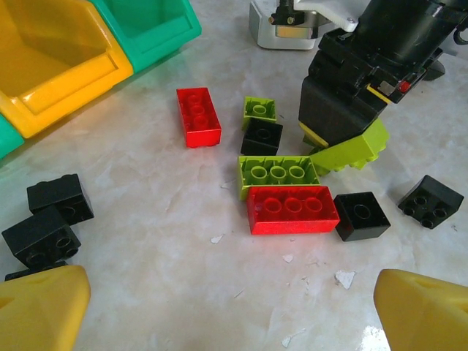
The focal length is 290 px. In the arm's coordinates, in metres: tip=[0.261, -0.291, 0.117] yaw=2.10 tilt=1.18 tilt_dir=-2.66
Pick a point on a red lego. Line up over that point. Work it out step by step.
Red lego: pixel (202, 127)
Going straight down, the gripper lands at: (209, 347)
Offset right in the picture ≈ -0.018 m
Offset up in the picture ≈ 0.171 m
Picture right, in the arm's axes = (cos(yaw), sin(yaw)) = (cos(2.10), sin(2.10)) = (-0.505, 0.863)
Picture up, in the arm's axes = (-sin(yaw), cos(yaw)) = (-0.863, -0.505)
Move = offset right × picture right + offset up × picture up = -0.018 × (-0.505, 0.863) + 0.171 × (-0.863, -0.505) = (-0.138, -0.102) m
New position = tip + move = (0.261, -0.291) + (-0.138, -0.102) = (0.123, -0.393) m
Length of the move = √((-0.138)² + (-0.102)²) = 0.172 m
Lined up already (within 0.02 m)? 0.172 ≥ 0.02, so no
